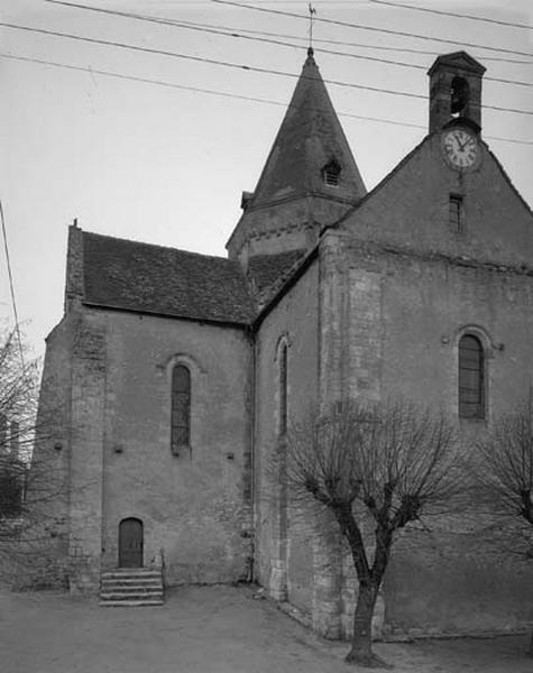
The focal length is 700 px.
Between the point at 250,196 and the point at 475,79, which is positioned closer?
the point at 475,79

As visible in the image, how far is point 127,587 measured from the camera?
19.6 meters

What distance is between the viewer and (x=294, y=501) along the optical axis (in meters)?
16.9

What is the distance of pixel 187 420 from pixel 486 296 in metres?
10.2

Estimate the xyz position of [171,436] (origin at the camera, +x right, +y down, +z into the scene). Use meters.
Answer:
(-3.04, 3.20, 22.41)

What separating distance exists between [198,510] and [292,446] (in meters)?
6.92

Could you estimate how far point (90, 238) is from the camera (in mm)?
25562

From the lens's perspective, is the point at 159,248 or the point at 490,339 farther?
the point at 159,248

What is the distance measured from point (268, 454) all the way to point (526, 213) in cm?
998

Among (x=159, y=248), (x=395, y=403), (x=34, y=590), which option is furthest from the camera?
(x=159, y=248)

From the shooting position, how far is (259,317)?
23094 mm

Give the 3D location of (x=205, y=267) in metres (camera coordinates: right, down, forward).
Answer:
(-2.28, -2.60, 26.47)

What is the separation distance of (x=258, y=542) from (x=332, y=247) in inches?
399

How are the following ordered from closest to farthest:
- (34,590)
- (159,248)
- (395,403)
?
(395,403), (34,590), (159,248)

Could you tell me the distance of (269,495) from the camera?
2084 centimetres

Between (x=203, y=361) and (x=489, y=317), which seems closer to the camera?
(x=489, y=317)

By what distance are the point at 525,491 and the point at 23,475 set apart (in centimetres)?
997

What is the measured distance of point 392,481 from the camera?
1380cm

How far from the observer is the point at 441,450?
15281mm

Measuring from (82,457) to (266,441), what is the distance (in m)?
5.54

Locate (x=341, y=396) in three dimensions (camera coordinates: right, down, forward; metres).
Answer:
(1.73, 1.38, 16.16)

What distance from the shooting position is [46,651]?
14.0 metres

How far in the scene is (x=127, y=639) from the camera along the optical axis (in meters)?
14.9
